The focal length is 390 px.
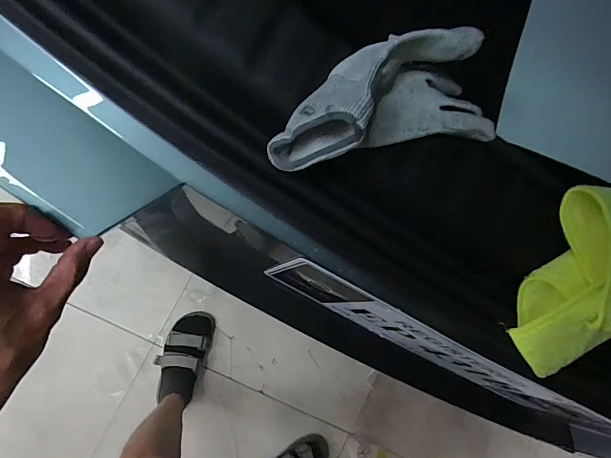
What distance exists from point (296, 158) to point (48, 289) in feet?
0.58

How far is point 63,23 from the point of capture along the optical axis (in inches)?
9.54

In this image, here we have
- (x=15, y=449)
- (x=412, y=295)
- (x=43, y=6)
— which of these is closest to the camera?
(x=43, y=6)

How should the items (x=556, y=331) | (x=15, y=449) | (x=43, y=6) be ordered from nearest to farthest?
(x=43, y=6) < (x=556, y=331) < (x=15, y=449)

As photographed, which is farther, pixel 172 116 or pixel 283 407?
pixel 283 407

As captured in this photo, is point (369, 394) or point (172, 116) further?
point (369, 394)

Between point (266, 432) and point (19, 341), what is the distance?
39.05 inches

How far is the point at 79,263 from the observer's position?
0.822 feet

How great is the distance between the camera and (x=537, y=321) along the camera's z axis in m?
0.27

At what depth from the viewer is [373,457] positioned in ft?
3.40

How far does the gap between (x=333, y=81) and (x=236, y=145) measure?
79mm

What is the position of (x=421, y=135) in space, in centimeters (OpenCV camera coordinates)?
(7.8, -6.3, 26.4)

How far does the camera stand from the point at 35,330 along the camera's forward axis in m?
0.23

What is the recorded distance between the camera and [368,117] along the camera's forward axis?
0.20 m

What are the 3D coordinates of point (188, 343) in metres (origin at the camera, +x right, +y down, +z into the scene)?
(-0.296, 0.289, 0.966)

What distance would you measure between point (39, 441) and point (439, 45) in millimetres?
1289

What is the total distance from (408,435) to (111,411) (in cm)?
88.3

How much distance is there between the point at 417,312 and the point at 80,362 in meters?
1.02

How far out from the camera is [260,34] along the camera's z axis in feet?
0.82

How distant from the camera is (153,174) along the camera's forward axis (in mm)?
283

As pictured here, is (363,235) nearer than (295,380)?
Yes

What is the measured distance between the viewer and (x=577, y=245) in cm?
28.7

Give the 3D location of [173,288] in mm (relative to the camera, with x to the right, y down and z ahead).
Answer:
(-344, 155, 996)
